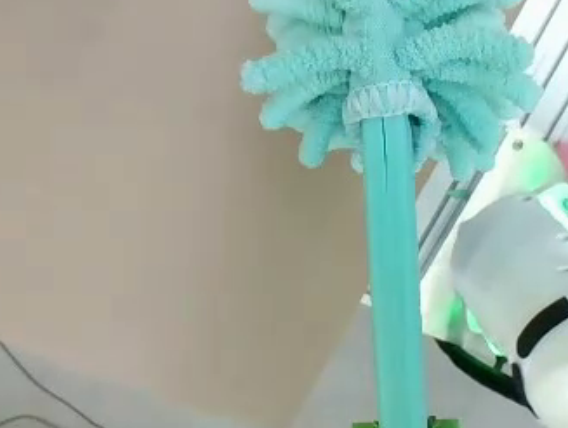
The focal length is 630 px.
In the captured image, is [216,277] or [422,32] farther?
[216,277]

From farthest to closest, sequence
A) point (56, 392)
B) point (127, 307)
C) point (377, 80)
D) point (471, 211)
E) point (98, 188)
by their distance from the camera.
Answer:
point (56, 392) > point (471, 211) > point (127, 307) > point (98, 188) > point (377, 80)

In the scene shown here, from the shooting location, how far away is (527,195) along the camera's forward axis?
1.922ft

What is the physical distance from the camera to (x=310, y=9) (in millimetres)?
122

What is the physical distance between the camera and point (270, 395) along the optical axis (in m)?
0.53

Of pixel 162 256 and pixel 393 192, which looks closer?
pixel 393 192

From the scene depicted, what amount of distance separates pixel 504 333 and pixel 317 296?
0.17m

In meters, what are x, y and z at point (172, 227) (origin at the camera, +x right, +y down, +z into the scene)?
(-0.083, 0.009, 0.466)

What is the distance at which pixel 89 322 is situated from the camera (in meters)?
0.50

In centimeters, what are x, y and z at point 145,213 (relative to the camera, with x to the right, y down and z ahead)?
(-10.3, -0.2, 46.2)

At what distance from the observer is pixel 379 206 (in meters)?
0.12

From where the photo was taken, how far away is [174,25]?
407 mm

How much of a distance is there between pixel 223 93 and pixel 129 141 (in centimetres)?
7.6

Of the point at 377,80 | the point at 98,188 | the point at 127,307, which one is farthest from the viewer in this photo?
the point at 127,307

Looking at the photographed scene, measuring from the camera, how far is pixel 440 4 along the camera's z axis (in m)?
0.12

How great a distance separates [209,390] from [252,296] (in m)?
0.10

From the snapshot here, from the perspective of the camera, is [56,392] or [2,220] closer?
[2,220]

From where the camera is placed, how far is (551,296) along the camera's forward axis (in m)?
0.46

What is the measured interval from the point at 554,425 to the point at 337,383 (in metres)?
1.20

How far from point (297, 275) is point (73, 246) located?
17.6cm

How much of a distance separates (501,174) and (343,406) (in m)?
1.17

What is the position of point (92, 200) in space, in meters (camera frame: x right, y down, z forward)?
(-0.143, -0.011, 0.458)

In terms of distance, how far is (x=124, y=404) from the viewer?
1.63 m
